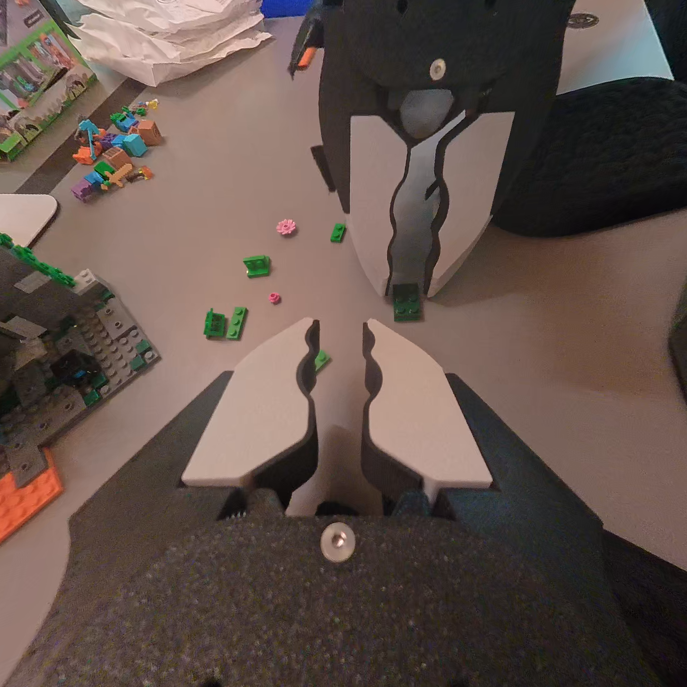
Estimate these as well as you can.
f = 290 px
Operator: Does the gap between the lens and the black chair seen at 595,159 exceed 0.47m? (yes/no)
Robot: no
